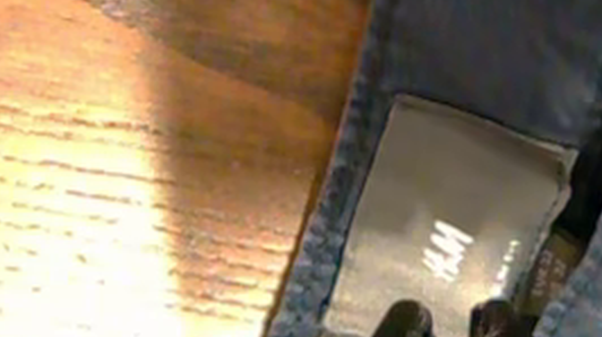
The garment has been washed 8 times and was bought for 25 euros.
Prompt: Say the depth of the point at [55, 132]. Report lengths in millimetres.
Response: 118 millimetres

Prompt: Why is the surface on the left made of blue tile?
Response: It isn't; it looks like brown wood.

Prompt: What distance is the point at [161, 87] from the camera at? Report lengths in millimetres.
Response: 116 millimetres

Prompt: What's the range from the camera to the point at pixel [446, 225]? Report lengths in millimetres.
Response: 116 millimetres

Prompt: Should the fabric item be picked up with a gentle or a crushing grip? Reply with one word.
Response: Gentle

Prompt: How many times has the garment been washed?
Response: 8 times

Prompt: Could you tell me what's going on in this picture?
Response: A dark blue garment with a branded label lies on a wooden surface. Bright light falls across the left side of the wood, and two dark fingertips, probably the gripper's, show at the bottom edge.

